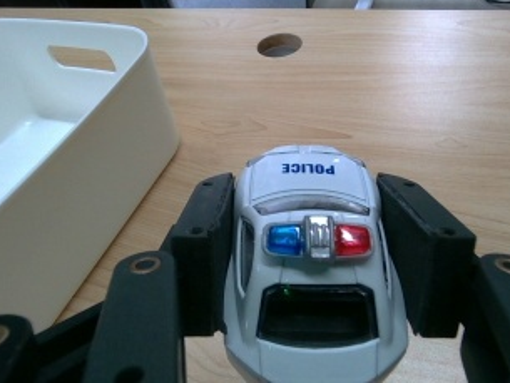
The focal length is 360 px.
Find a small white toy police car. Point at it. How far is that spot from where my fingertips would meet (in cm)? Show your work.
Where the fingertips would meet: at (302, 203), depth ≈ 11.2 cm
Small white toy police car: at (315, 315), depth ≈ 7.5 cm
Forward = object depth - fingertip depth = 7.5 - 11.2 = -3.7 cm
Right of the fingertips ≈ 0.0 cm
Down from the fingertips ≈ 2.1 cm
Straight-line distance = sqrt(forward^2 + right^2 + down^2) = sqrt((-3.7)^2 + 0.0^2 + 2.1^2) = 4.3 cm
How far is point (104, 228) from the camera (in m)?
0.237
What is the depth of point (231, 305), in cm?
7.9
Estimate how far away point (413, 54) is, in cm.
35.3
